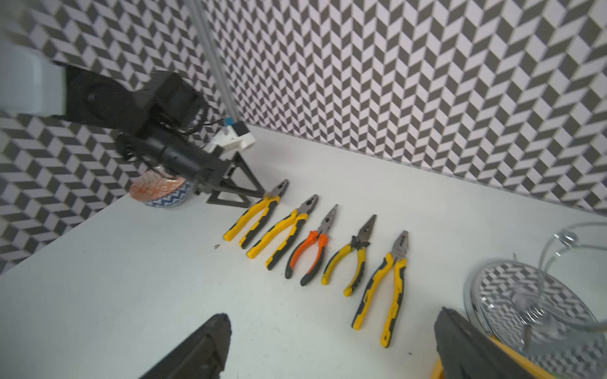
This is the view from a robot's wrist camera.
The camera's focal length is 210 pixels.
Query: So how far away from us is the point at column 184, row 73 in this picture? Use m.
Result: 0.614 m.
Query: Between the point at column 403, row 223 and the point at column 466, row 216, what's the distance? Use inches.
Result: 4.9 in.
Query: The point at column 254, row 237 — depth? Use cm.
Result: 40.3 cm.
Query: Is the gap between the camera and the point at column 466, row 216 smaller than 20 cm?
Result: No.
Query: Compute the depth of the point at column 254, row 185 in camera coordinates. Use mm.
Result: 385 mm.
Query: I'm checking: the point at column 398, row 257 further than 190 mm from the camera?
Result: Yes.
